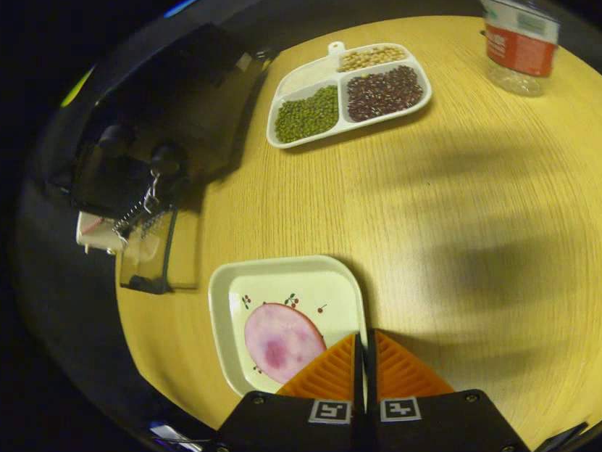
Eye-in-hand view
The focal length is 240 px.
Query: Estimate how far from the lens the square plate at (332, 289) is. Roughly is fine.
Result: 151 mm
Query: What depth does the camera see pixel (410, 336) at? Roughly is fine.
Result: 115 mm
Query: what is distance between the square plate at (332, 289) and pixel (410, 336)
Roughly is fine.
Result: 63 mm
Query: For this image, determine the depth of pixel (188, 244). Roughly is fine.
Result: 281 mm
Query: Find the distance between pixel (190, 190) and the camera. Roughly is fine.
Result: 294 mm
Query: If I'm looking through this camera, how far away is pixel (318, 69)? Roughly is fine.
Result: 211 mm
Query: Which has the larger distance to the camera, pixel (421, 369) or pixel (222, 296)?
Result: Pixel (222, 296)
